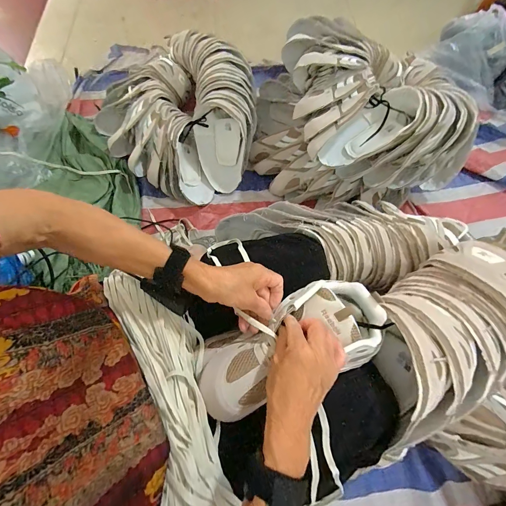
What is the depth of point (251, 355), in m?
0.337
